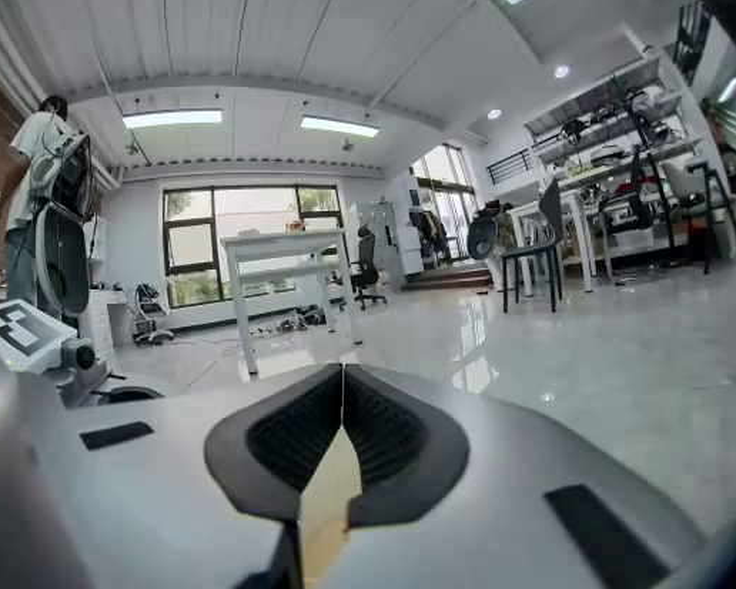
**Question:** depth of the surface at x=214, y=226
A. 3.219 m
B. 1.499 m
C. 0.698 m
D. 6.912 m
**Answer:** A

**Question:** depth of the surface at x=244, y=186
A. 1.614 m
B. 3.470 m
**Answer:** B

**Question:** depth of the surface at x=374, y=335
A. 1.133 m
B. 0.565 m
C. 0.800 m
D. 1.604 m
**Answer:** D

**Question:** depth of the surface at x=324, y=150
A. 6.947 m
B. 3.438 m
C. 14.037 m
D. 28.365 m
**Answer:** B

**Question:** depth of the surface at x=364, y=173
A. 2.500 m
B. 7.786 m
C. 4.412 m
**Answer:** C

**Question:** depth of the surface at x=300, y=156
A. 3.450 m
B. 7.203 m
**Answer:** A

